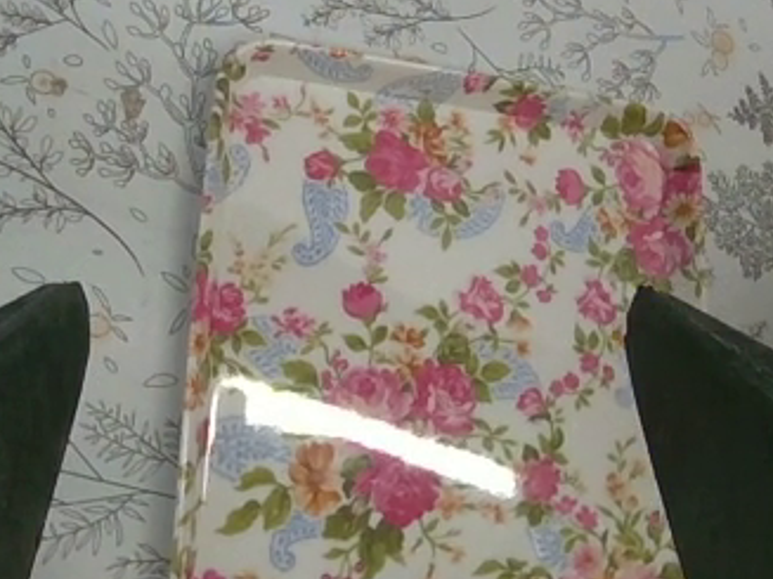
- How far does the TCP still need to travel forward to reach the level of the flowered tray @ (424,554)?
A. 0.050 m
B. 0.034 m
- B. 0.034 m
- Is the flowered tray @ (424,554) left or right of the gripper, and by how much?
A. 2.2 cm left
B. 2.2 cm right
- B. 2.2 cm right
